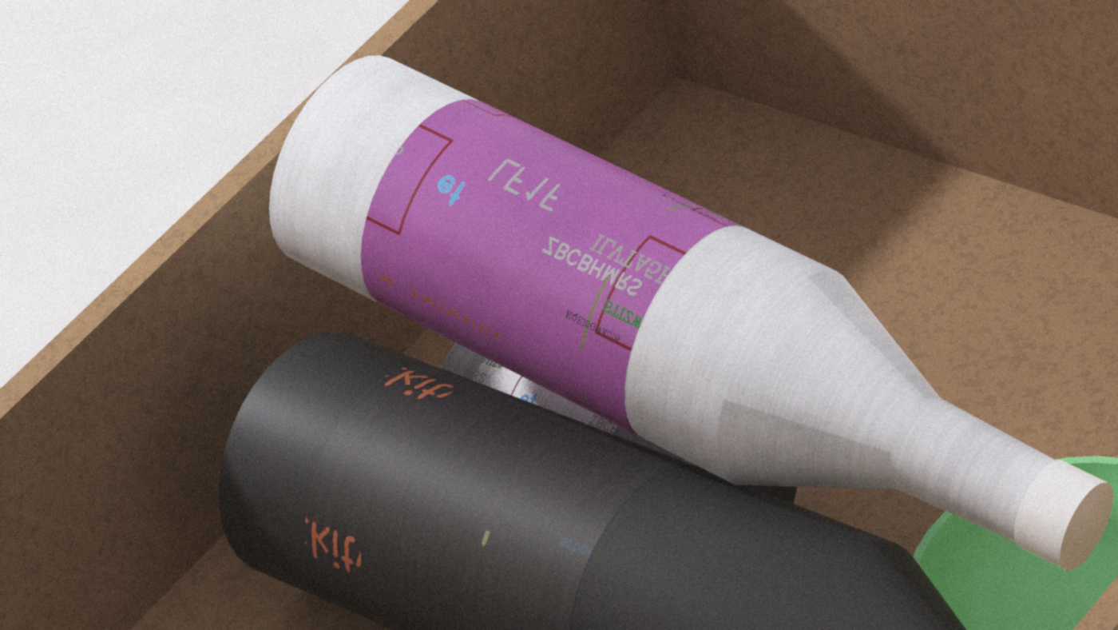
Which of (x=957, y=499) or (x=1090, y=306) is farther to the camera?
(x=1090, y=306)

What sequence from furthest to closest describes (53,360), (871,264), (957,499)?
(871,264)
(53,360)
(957,499)

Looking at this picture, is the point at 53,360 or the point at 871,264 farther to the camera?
the point at 871,264

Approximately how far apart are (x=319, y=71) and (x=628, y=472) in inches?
15.71

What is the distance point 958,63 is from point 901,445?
257mm

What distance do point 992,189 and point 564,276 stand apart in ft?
0.859

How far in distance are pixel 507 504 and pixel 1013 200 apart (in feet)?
0.928

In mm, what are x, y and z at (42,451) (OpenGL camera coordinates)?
(-174, -46, -1542)

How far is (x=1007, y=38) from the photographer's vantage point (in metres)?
1.619

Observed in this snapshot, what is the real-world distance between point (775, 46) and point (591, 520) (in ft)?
1.015

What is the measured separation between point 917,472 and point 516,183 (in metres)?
0.167

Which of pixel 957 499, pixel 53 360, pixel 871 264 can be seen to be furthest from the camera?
pixel 871 264

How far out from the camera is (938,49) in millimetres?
1649

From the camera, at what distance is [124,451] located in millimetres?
1575

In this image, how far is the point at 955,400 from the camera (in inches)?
62.81

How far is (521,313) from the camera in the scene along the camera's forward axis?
58.15 inches

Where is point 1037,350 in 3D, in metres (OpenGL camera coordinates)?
(0.168, -0.012, -1.605)

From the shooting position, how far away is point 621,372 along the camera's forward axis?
1.459 meters

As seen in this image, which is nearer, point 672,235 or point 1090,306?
point 672,235

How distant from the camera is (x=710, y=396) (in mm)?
1440

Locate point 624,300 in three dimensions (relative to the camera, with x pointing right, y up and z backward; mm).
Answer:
(21, 5, -1456)

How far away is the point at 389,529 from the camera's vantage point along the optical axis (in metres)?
1.501

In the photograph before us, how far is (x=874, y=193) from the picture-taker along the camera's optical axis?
168.8 centimetres
